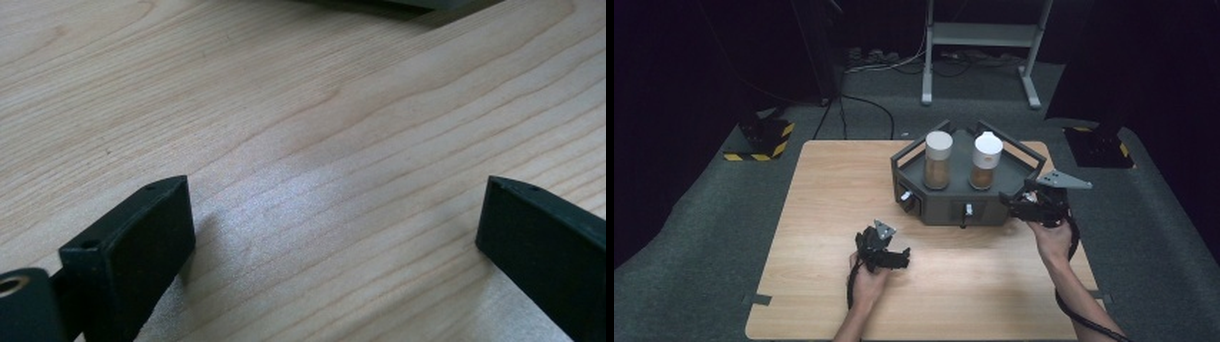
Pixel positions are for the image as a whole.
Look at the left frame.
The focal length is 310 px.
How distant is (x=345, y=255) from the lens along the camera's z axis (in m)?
0.123

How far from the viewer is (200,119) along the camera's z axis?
0.154 m

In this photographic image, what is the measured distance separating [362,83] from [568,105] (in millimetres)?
103

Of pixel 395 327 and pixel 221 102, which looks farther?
pixel 221 102

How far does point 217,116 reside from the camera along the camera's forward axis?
0.154 m

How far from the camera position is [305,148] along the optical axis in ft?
0.476

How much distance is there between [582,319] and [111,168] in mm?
170

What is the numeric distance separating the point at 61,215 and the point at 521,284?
0.557ft

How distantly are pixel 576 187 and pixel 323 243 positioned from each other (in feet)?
0.375

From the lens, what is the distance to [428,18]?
0.603ft

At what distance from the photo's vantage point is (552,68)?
0.545ft

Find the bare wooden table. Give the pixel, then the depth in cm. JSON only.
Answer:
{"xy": [300, 108], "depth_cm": 15.6}

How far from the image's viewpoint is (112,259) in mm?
62

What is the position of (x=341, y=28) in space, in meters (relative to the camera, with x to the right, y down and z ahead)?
(0.023, -0.085, 0.182)

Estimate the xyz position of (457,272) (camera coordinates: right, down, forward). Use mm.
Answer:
(60, 39, 119)

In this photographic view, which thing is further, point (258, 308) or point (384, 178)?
point (384, 178)

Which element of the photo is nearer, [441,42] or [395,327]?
[395,327]

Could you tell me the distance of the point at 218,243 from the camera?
0.125 metres
